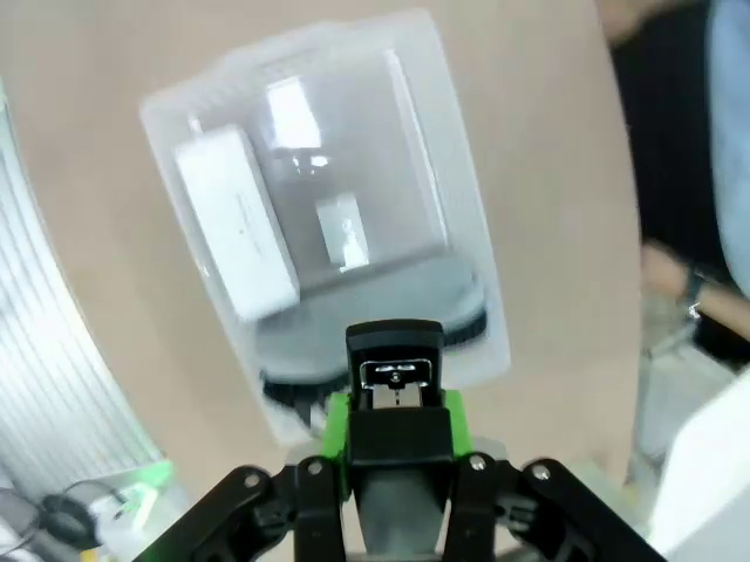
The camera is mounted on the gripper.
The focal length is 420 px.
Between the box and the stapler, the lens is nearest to the stapler.
